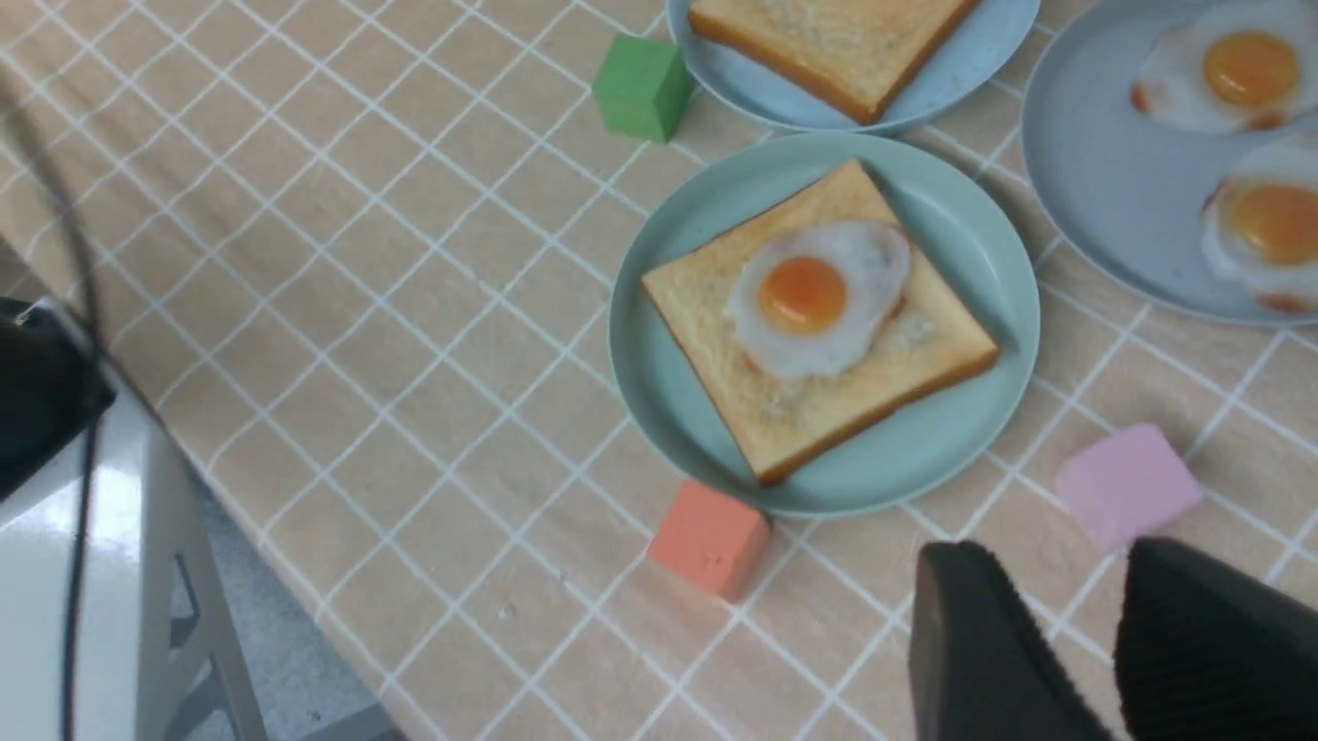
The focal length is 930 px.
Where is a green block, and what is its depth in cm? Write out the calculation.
Pixel: (643, 85)
Edge pixels: (631, 136), (653, 41)
Span in pixels = √((653 - 631)² + (136 - 41)²) = 98 px
Physical span ≈ 4.7 cm
Depth = focal length × physical span / span in pixels = 930 × 4.7 / 98 = 44.6 cm
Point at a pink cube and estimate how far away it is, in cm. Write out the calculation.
Pixel: (1123, 485)
Edge pixels: (1074, 517), (1176, 454)
Span in pixels = √((1176 - 1074)² + (517 - 454)²) = 120 px
Physical span ≈ 4.3 cm
Depth = focal length × physical span / span in pixels = 930 × 4.3 / 120 = 33.3 cm
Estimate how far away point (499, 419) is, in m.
0.437
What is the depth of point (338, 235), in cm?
49.3
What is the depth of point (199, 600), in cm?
52.1
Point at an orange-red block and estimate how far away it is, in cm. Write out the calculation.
Pixel: (712, 538)
Edge pixels: (665, 516), (755, 562)
Span in pixels = √((755 - 665)² + (562 - 516)²) = 101 px
Physical span ≈ 4.1 cm
Depth = focal length × physical span / span in pixels = 930 × 4.1 / 101 = 37.8 cm
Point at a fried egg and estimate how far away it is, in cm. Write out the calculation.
Pixel: (817, 289)
Edge pixels: (732, 320), (904, 284)
Span in pixels = √((904 - 732)² + (320 - 284)²) = 176 px
Physical span ≈ 7.5 cm
Depth = focal length × physical span / span in pixels = 930 × 7.5 / 176 = 39.6 cm
